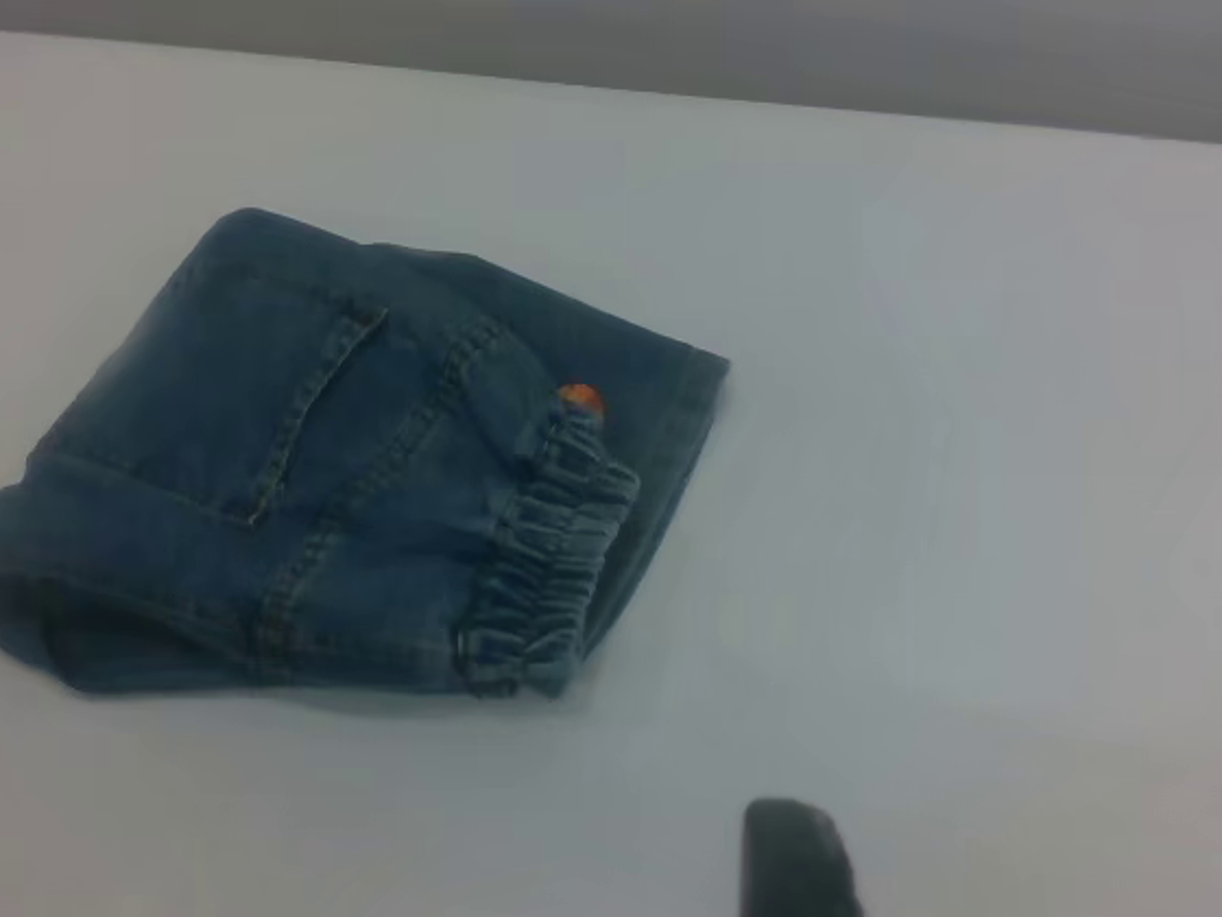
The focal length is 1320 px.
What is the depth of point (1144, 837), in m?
0.45
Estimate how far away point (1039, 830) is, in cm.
45.0
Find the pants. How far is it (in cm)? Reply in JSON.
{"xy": [300, 470], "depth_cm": 55.5}
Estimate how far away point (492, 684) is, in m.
0.49
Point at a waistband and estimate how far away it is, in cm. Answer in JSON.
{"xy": [542, 573], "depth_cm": 51.4}
